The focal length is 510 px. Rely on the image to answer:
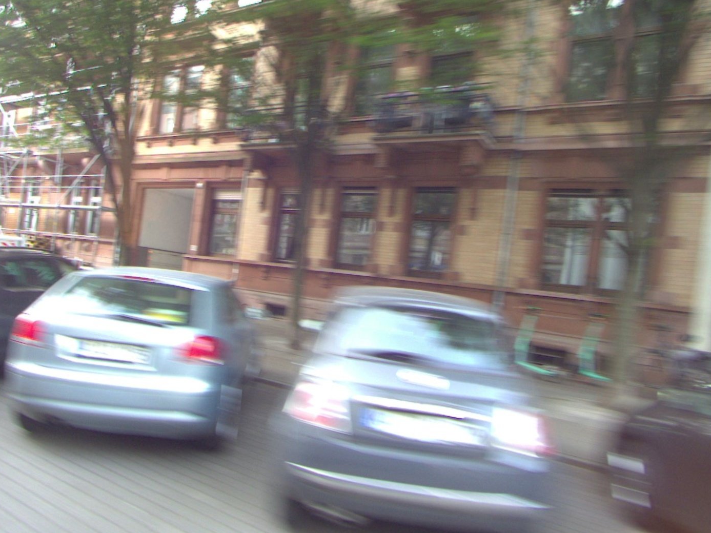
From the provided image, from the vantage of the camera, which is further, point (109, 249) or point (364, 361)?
point (109, 249)

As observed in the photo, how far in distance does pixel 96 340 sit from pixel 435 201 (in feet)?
36.7

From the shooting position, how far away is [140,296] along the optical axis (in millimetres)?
4599

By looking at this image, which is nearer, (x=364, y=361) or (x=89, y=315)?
(x=364, y=361)

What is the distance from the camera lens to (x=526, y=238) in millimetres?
11198

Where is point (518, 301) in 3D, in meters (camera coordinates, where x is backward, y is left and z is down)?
(-11.15, -3.46, 0.73)

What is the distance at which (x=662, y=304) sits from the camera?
1000cm

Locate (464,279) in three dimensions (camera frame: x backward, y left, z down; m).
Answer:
(-11.58, -2.41, 0.29)

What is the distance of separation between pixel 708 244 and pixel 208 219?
1248cm

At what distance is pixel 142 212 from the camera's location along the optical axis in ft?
56.8

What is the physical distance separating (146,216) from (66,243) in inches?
152

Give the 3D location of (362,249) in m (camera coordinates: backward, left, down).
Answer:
(-15.71, -0.20, -0.48)

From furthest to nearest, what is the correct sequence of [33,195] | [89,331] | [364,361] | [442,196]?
[33,195]
[442,196]
[89,331]
[364,361]

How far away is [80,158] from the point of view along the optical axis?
1770 centimetres

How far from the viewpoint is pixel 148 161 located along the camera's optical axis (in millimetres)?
16613

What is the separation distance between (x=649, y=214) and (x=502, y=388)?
524 centimetres

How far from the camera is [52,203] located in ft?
63.2

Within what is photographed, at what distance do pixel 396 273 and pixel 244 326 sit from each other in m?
6.93

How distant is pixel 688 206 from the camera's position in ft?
32.8

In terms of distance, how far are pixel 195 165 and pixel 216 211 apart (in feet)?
5.23

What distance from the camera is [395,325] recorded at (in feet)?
10.3

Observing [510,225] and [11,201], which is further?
[11,201]

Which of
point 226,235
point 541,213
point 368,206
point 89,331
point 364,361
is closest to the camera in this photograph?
point 364,361
